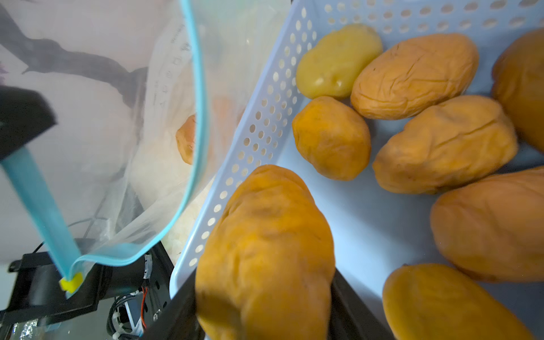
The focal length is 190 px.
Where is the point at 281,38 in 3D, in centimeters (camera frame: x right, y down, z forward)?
(1.7, -11.9, 19.5)

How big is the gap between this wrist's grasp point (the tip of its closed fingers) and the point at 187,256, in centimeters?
13.6

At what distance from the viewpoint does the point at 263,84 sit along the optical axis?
0.196 meters

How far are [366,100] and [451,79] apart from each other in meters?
0.056

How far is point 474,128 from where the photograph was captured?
4.73 inches

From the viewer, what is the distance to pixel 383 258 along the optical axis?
17.1 centimetres

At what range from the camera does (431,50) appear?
0.145m

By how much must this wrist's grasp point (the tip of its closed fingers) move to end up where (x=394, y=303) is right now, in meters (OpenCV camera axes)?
(0.086, 0.037, 0.032)

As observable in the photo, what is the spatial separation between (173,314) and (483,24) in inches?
10.97

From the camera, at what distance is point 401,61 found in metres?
0.151

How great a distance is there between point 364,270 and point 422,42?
186mm

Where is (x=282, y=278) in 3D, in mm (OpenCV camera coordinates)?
(6, 36, 64)

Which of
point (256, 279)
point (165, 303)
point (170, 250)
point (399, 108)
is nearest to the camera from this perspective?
point (256, 279)

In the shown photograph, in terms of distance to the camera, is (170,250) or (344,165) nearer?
(344,165)

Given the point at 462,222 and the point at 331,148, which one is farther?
the point at 331,148

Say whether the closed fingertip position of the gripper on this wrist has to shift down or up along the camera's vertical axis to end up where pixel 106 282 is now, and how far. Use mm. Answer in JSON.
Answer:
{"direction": "down", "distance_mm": 102}

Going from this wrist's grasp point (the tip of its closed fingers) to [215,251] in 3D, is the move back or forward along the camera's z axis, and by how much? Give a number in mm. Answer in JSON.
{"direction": "back", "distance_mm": 21}

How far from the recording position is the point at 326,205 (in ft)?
0.685

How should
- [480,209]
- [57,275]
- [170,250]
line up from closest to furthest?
[480,209] → [57,275] → [170,250]

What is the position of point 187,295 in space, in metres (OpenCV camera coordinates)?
(-0.030, 0.047, 0.073)

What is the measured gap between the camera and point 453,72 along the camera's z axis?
140mm

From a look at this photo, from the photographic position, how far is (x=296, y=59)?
8.52 inches

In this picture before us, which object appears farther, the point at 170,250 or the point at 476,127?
the point at 170,250

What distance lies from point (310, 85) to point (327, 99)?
0.029 m

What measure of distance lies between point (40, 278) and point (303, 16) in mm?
418

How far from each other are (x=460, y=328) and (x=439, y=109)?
0.407ft

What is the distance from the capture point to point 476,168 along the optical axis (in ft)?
0.407
